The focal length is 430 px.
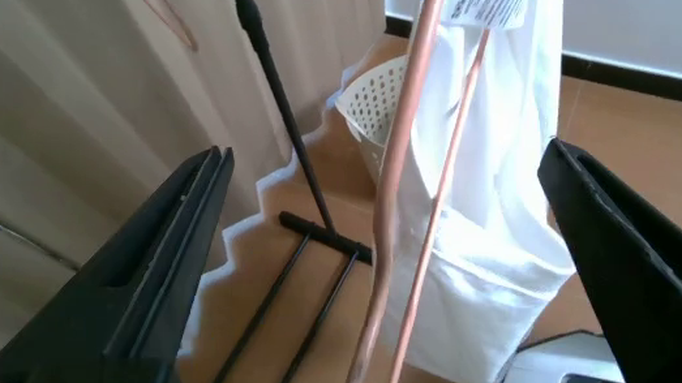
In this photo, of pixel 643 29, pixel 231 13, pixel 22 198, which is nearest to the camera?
pixel 22 198

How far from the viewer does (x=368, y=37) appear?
1.695m

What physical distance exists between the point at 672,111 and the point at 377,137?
3.151ft

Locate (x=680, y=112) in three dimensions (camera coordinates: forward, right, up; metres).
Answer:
(1.318, 1.094, 0.254)

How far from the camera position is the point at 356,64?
1.692 meters

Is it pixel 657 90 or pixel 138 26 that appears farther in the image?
pixel 657 90

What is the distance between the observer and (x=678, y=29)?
120.2cm

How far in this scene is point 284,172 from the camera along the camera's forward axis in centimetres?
150.2

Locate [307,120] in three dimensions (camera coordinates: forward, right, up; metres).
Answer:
(1.506, -0.122, 0.253)

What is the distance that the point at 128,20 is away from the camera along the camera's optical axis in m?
0.804

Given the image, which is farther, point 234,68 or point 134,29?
point 234,68

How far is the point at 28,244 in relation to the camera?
0.786 metres

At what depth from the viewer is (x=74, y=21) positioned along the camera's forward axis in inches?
28.68

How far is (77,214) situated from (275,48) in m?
0.668

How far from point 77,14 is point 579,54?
4.807 ft

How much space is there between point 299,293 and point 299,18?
0.821 meters

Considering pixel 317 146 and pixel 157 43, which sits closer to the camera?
pixel 157 43

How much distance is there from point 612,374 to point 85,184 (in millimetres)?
1070

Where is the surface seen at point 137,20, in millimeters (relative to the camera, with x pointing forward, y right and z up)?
(813, -393, 331)

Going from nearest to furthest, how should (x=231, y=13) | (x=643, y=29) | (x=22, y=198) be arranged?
(x=22, y=198)
(x=231, y=13)
(x=643, y=29)

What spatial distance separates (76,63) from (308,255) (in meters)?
0.802

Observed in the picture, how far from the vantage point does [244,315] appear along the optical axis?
4.108ft

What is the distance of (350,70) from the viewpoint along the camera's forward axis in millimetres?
1666
